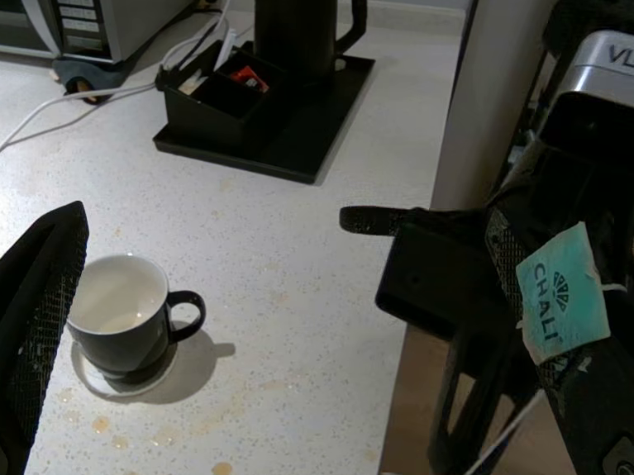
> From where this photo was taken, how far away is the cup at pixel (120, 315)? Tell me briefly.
The range from the camera to the cup at pixel (120, 315) is 43.9 centimeters.
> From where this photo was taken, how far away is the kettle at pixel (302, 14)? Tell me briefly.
The range from the camera to the kettle at pixel (302, 14) is 75.7 centimeters.
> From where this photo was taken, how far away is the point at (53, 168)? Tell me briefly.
The range from the camera to the point at (53, 168) is 70.1 centimeters.
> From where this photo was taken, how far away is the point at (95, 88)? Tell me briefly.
The range from the camera to the point at (95, 88) is 82.7 centimeters.
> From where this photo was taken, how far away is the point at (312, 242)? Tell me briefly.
The range from the camera to the point at (312, 242) is 63.8 centimeters.
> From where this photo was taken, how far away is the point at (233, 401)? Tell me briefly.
The range from the camera to the point at (233, 401) is 47.8 centimeters.
